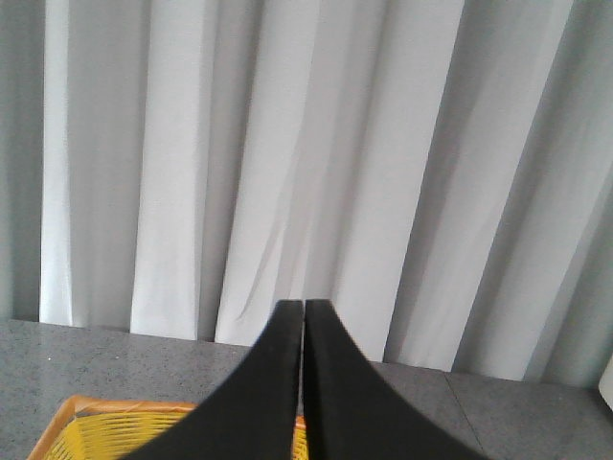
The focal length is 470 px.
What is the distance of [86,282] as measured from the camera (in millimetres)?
720

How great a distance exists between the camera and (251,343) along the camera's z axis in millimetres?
761

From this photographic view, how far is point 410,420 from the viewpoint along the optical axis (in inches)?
2.56

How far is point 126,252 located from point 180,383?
8.40 inches

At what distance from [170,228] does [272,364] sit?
2.054 feet

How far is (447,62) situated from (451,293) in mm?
345

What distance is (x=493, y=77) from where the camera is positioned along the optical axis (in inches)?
25.13

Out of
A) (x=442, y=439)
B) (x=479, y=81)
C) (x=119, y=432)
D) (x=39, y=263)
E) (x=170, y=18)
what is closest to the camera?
(x=442, y=439)

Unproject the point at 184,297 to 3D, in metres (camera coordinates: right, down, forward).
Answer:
(-0.182, 0.120, 0.720)

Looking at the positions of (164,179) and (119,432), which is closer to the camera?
(119,432)

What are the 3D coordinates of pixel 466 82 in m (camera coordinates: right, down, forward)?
(0.224, -0.186, 0.651)

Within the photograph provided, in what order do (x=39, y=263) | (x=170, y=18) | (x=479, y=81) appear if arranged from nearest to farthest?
(x=170, y=18) < (x=479, y=81) < (x=39, y=263)

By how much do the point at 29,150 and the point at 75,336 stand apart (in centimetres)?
27.8

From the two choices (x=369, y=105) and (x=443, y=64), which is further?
(x=369, y=105)

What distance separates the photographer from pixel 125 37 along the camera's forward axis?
0.630 m

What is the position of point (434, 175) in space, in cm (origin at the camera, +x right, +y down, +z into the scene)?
(19.4, -6.4, 69.9)

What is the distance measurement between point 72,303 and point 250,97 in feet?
1.335

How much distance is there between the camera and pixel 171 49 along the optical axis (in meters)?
0.592

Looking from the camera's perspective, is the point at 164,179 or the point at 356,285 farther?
the point at 356,285

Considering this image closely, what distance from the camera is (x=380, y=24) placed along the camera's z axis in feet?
2.076

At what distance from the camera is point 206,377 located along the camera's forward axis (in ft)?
2.234

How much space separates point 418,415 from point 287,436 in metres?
0.019

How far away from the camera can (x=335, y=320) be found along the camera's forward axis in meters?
0.099
